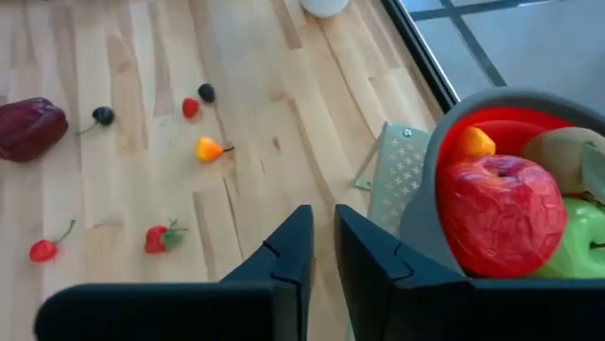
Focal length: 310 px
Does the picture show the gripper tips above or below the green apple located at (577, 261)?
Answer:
In the picture, the gripper tips are above the green apple located at (577, 261).
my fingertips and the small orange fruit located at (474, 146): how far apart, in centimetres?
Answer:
17.5 cm.
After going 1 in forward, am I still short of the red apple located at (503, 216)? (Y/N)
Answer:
Y.
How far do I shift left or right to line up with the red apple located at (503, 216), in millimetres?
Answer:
Roughly 104 mm to the right for the red apple located at (503, 216).
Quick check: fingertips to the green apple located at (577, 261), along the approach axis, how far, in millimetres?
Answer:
71 mm more.
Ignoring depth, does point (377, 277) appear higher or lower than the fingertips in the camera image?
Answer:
Point (377, 277) is lower in the camera image.
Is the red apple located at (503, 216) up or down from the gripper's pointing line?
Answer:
In the gripper frame, the vertical direction toward the red apple located at (503, 216) is down.
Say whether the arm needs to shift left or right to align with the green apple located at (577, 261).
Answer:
Confirmed: right.
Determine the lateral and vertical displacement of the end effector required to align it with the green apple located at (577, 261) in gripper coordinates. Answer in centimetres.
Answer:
To line the gripper up with the green apple located at (577, 261) in its own frame, it should move 17.1 cm to the right and 7.3 cm down.
